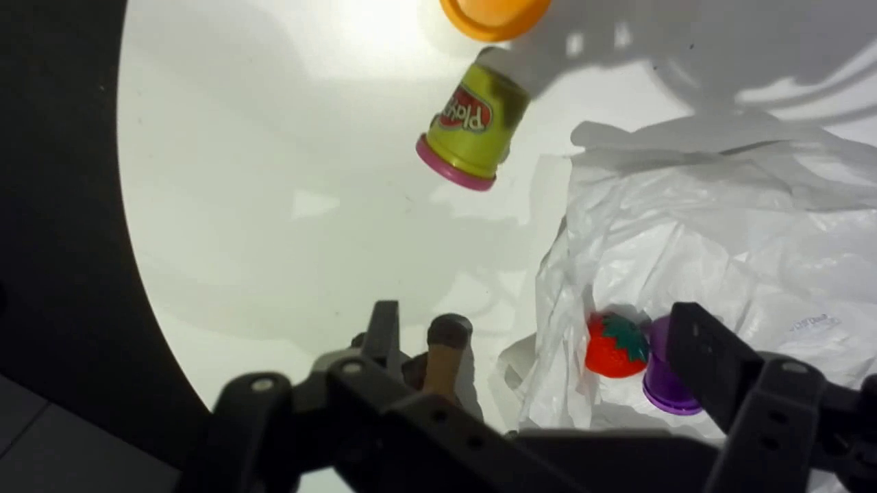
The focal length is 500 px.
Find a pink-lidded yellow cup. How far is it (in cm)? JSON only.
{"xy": [461, 148], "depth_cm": 26.8}
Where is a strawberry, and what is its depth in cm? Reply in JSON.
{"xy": [616, 355], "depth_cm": 35.0}
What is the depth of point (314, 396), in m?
0.11
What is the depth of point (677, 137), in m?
0.29
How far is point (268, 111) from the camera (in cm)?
31.7
